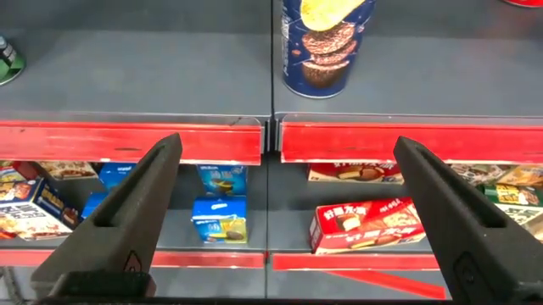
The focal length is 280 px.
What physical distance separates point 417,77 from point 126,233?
12.52 inches

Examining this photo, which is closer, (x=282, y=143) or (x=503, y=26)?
(x=282, y=143)

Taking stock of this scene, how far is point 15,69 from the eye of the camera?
0.942 ft

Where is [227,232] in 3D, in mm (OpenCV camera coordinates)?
(-80, 157, 539)

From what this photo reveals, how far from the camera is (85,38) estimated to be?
332 mm

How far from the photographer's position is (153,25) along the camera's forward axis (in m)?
0.352

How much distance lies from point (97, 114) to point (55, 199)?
384 millimetres

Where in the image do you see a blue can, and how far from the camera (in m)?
(326, 42), 0.246 m

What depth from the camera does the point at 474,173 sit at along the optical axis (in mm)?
583

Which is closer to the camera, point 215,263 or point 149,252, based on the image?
point 149,252

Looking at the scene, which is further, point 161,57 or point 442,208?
point 161,57

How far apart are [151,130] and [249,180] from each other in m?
0.435

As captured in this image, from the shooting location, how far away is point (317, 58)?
25.7cm

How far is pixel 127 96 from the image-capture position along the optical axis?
277mm

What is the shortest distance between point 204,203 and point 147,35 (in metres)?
0.296

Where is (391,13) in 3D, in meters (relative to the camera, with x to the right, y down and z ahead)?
(0.168, -0.190, 0.378)

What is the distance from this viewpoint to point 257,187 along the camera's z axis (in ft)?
2.204

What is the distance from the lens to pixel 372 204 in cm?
53.4
